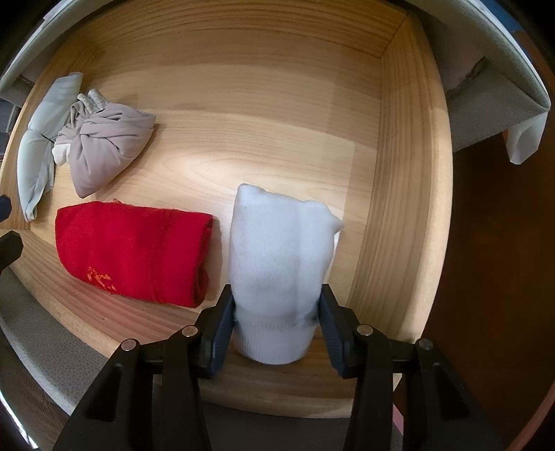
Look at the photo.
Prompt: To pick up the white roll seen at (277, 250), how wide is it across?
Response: 4.6cm.

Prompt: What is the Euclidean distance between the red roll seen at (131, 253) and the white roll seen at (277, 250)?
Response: 9.2cm.

